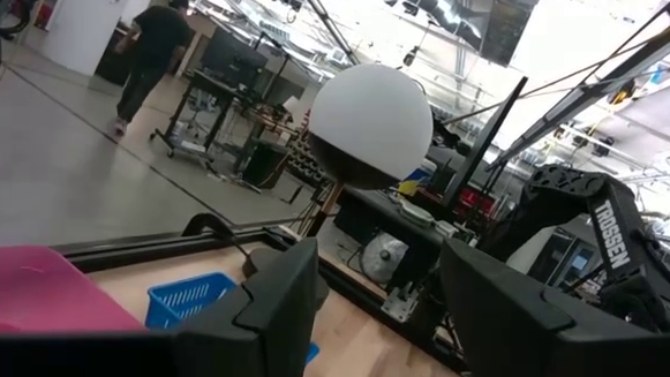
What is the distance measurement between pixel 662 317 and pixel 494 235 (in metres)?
0.268

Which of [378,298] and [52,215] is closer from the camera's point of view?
[378,298]

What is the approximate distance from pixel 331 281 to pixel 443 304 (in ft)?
0.732

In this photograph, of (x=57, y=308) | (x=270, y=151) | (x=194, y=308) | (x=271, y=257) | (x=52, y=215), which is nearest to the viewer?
(x=57, y=308)

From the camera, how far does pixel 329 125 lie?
55.0cm

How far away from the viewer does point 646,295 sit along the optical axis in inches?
13.18

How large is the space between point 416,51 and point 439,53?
263mm

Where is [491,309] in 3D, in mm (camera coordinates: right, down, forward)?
(32, 25, 75)

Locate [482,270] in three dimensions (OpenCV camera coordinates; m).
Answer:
(0.032, 0.018, 0.081)

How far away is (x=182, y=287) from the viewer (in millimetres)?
403

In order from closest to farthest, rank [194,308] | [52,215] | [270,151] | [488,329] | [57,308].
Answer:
[488,329], [57,308], [194,308], [52,215], [270,151]

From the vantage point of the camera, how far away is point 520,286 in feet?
0.238

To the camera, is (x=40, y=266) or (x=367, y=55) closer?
(x=40, y=266)

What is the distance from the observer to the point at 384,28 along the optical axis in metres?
4.248

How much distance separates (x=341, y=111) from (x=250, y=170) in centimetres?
331.1

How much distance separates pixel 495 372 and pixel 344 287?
0.693m

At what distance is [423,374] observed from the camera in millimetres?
611

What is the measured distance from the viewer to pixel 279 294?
0.070 meters

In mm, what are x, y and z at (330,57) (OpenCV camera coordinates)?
(-52, -1582, 4472)

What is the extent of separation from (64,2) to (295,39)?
2.321 metres

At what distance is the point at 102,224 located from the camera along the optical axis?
1986mm

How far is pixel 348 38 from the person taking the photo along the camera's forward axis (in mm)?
4360

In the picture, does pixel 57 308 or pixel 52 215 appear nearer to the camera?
pixel 57 308
